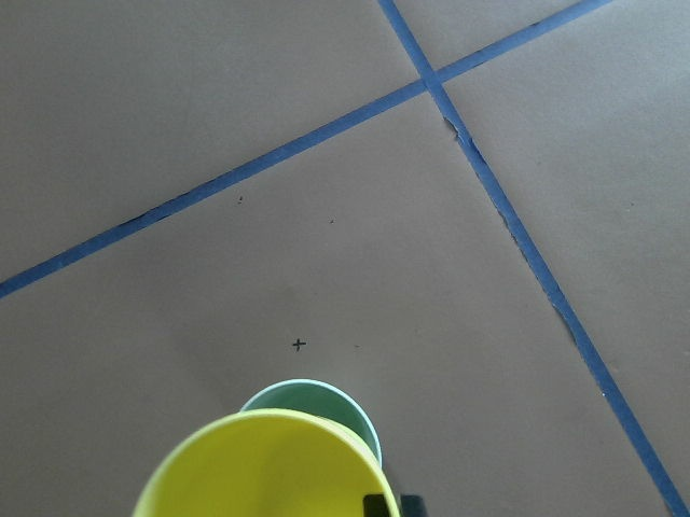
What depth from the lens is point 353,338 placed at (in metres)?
0.326

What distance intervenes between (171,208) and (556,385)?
280 mm

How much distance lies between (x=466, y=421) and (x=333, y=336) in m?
0.100

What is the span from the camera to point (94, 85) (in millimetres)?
357

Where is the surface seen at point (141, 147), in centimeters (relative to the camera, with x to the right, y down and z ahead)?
(-14.3, -7.7, 34.9)

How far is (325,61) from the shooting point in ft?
1.175

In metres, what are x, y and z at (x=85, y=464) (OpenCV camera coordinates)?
(-0.165, 0.132, 0.315)

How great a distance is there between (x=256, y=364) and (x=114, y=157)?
6.89 inches

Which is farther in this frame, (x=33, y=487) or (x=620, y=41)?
(x=620, y=41)

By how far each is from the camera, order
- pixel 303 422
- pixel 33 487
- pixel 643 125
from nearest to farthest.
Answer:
pixel 303 422
pixel 33 487
pixel 643 125

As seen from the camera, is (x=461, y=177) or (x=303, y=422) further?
(x=461, y=177)

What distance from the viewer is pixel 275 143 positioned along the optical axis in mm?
348

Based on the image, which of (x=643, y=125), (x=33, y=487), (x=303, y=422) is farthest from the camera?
(x=643, y=125)

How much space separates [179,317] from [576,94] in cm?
31.4

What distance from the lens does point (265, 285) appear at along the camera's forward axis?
0.332 meters

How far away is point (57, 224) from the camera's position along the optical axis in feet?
1.117

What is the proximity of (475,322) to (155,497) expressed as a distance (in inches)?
8.77

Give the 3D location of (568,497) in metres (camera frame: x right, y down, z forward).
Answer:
(0.138, 0.149, 0.308)

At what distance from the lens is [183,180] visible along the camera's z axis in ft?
1.130

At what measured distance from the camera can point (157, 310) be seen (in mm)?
330

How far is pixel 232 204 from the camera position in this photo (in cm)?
34.1

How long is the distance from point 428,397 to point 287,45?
26.5 cm

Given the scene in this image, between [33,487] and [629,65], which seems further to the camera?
[629,65]
